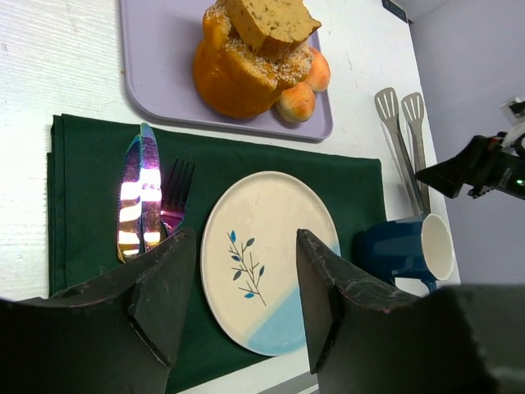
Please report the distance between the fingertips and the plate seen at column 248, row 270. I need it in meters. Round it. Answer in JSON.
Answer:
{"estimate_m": 0.21}
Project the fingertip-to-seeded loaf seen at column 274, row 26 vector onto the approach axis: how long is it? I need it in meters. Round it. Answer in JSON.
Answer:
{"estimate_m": 0.23}
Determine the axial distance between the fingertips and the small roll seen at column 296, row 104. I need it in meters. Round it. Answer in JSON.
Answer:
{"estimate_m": 0.28}
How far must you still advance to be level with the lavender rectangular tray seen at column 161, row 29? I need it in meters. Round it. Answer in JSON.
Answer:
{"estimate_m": 0.30}
